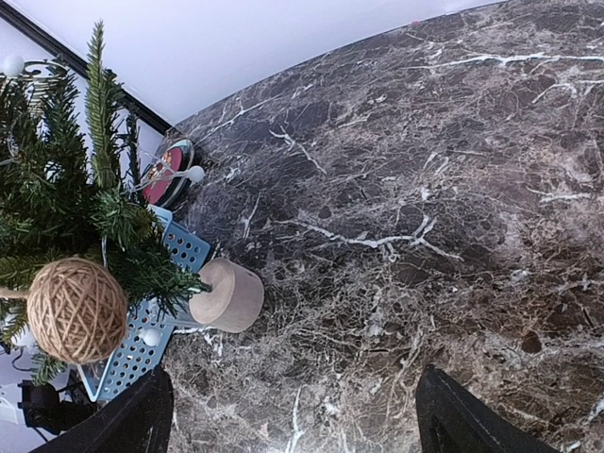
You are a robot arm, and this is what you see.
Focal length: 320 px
1. Which half of the picture (right or left) would you mask so that the part of the basket at (x=106, y=377) stays visible?
Right
2. Which of the image's two halves, left or right, should you print if you want the twine ball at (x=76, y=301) in the print?
Left
3. Sweeping sideways from the photo's centre, which direction gets you to the edge without ever passing the twine ball, left or right?
Right
